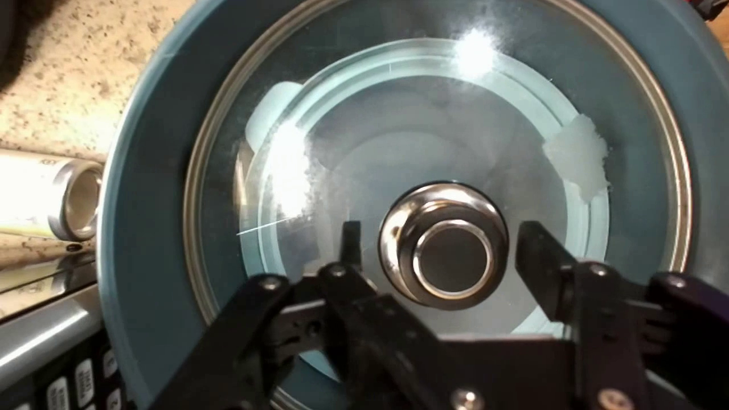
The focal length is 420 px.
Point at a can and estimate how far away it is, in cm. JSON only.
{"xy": [36, 197], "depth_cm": 25.5}
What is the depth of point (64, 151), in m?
0.29
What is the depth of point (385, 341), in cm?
8.6
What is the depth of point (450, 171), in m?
0.24
